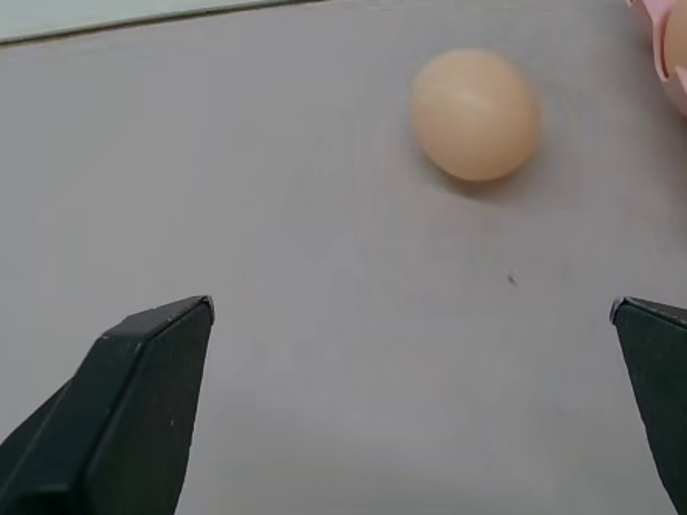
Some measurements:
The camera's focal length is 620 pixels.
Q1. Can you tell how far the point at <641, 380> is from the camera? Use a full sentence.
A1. Looking through the camera, the point at <641, 380> is about 95 mm away.

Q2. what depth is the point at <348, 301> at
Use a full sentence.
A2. The point at <348, 301> appears at a camera distance of 186 mm.

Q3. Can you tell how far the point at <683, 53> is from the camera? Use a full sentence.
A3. In this image, the depth of the point at <683, 53> is roughly 194 mm.

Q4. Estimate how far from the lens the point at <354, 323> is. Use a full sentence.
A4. The point at <354, 323> is at a depth of 181 mm.

